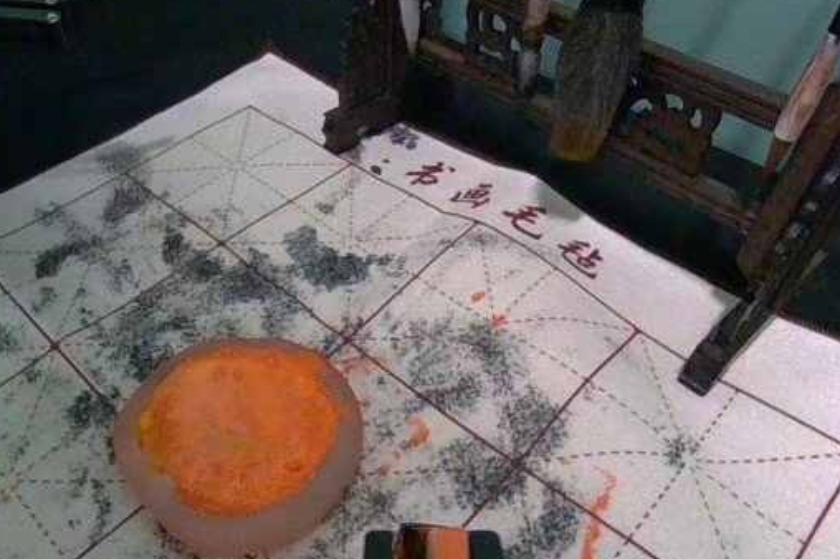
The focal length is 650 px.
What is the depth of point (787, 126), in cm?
23.1
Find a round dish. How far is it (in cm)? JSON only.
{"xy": [219, 536], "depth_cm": 23.6}
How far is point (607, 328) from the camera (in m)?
0.30
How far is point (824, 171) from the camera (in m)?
0.23
